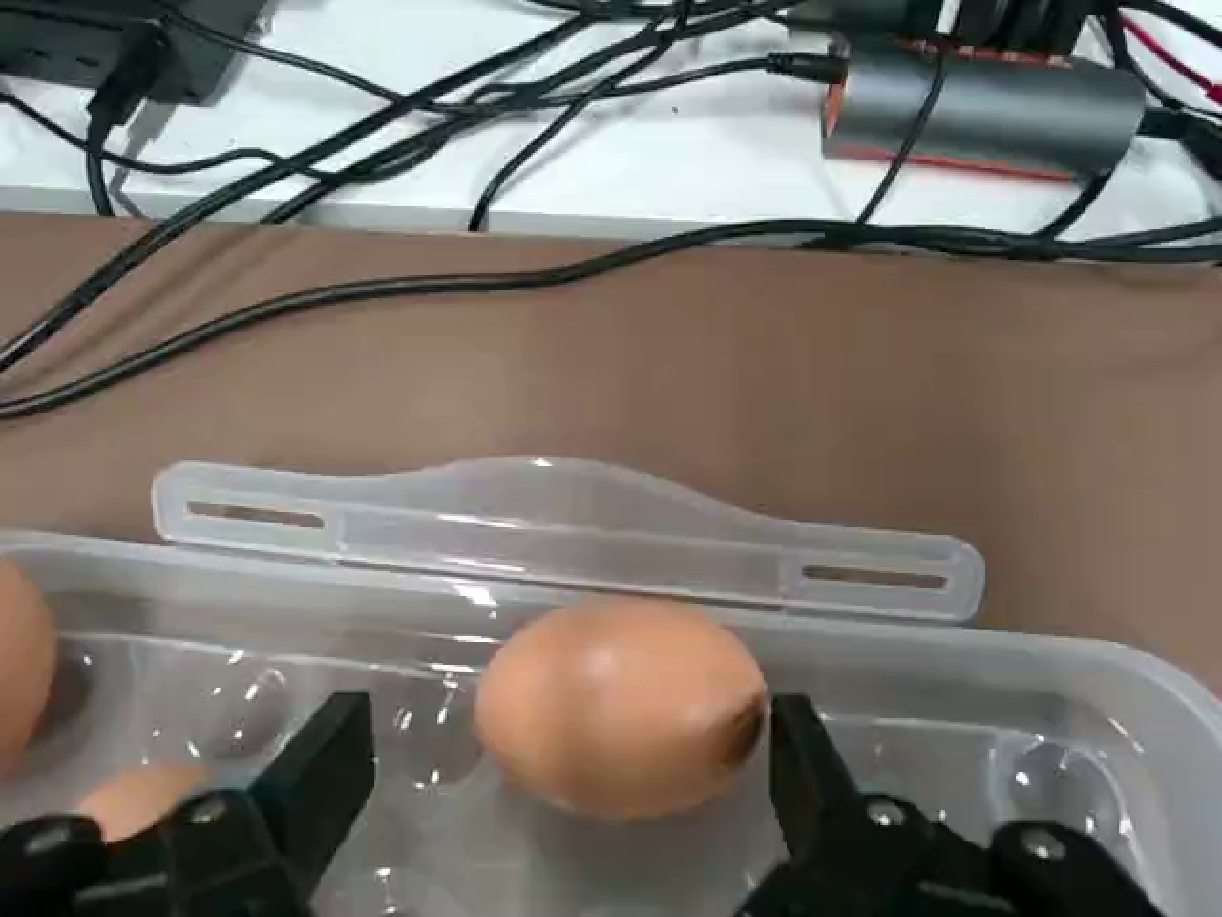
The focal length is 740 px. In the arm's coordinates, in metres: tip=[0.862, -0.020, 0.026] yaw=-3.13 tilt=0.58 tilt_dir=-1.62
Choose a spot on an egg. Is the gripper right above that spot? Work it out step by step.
Egg: pixel (619, 707)
Going straight down, the gripper lands at: (574, 709)
Error right in the image ≈ 0.008 m
Error up in the image ≈ -0.002 m
Image right, in the arm's axes = (cos(yaw), sin(yaw)) = (cos(-3.13), sin(-3.13)) = (-1.000, -0.012)
Image up, in the arm's axes = (-sin(yaw), cos(yaw)) = (0.012, -1.000)
Move = error right × image right + error up × image up = 0.008 × (-1.000, -0.012) + (-0.002) × (0.012, -1.000) = (-0.008, 0.002) m
Target = tip + move = (0.862, -0.020) + (-0.008, 0.002) = (0.854, -0.018) m
Length of the move = √((-0.008)² + 0.002²) = 0.008 m
Lined up (within 0.02 m)? 0.008 < 0.02, so yes
